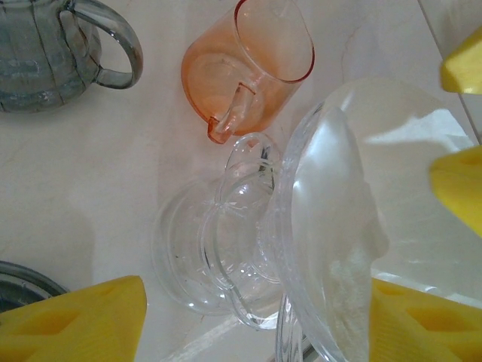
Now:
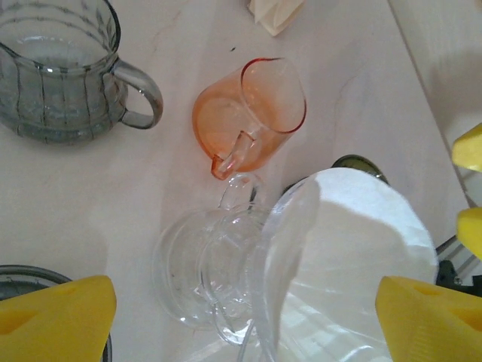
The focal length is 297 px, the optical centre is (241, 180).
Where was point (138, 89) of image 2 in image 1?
[109, 32]
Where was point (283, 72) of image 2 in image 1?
[284, 11]
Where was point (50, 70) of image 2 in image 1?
out of view
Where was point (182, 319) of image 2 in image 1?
[190, 305]
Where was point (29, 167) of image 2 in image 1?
out of view
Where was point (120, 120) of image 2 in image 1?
[95, 80]
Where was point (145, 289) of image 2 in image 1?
[144, 274]
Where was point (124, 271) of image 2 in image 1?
[117, 257]
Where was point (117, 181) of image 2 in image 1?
[99, 153]
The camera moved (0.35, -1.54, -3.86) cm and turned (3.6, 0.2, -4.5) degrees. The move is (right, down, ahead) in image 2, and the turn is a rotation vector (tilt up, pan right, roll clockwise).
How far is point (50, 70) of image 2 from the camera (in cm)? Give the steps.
Same point in image 1: out of view, so can't triangulate
Depth ≈ 17.7 cm
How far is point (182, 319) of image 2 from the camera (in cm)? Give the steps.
Same point in image 1: (190, 305)
Lens distortion: small
Without the rotation = (190, 305) rotated by (-3.6, -0.2, 4.5) degrees = (177, 323)
Shift in x = 177 - 182 = -5 px, too small to triangulate
Depth ≈ 26.2 cm
